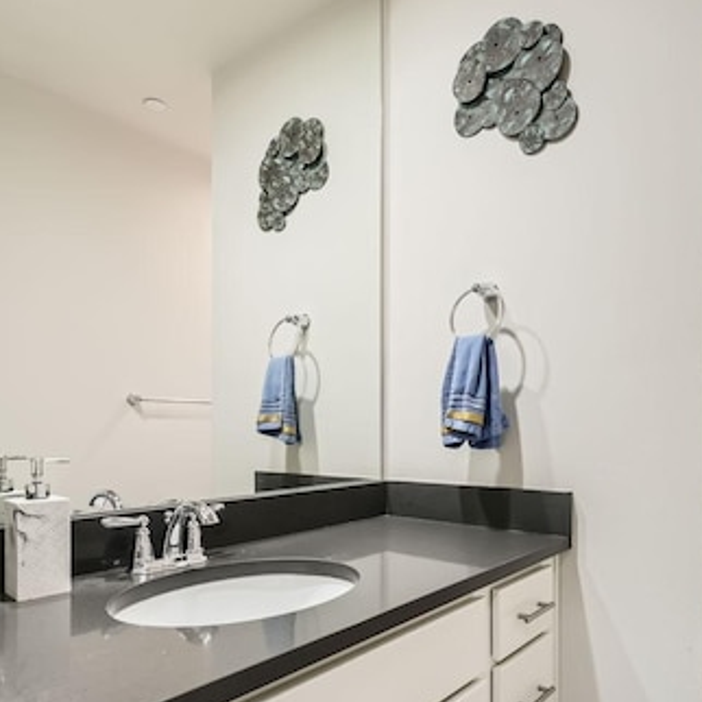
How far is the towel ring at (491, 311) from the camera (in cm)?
149.7
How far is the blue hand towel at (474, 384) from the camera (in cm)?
142.3
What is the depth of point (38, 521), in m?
0.910
